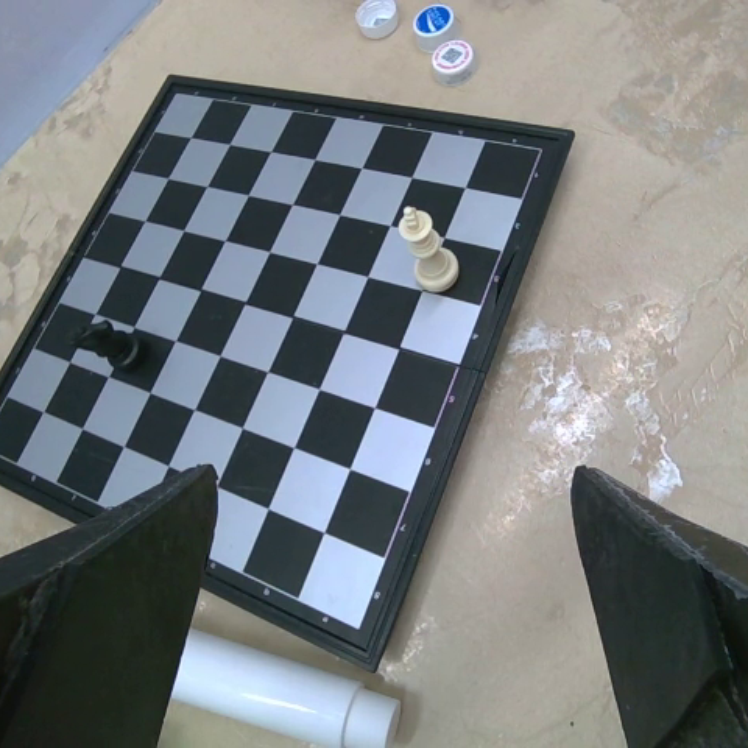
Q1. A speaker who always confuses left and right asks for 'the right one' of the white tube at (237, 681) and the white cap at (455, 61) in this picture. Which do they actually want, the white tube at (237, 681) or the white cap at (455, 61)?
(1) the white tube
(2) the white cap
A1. (1)

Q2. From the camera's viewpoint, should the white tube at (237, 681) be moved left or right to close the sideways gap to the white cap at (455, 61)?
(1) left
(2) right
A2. (2)

